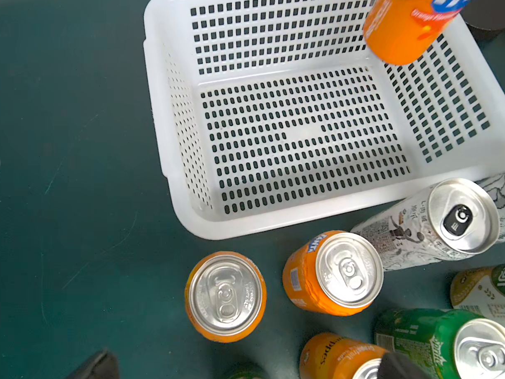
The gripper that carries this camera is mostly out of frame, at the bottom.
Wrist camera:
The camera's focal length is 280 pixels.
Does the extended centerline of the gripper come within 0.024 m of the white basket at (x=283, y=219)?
no
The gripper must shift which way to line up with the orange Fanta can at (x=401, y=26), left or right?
Right, no doubt.
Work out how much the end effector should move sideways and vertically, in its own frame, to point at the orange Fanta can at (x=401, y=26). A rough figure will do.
Shift 13 cm to the right and 11 cm up.
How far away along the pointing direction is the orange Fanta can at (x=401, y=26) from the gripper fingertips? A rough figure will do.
21 cm or so.
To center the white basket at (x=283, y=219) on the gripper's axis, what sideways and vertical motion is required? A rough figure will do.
The sideways and vertical offset from the gripper's axis to the white basket at (x=283, y=219) is 3 cm to the right and 2 cm down.
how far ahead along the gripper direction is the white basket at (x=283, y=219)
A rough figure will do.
14 cm in the pointing direction.
